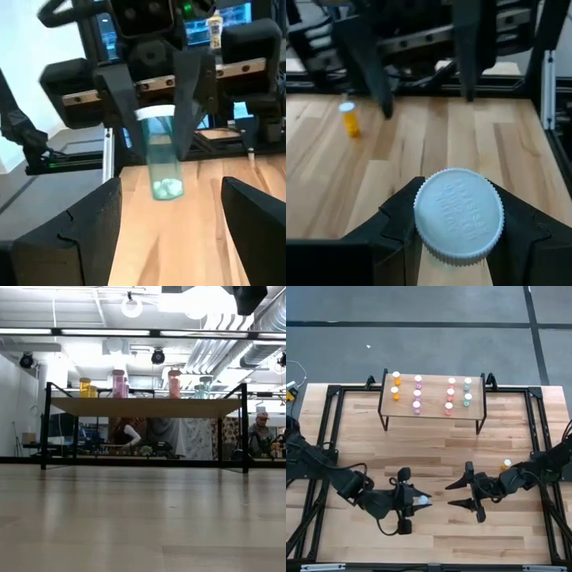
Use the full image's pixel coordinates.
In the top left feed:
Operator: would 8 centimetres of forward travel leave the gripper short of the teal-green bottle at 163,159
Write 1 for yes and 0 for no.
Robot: 0
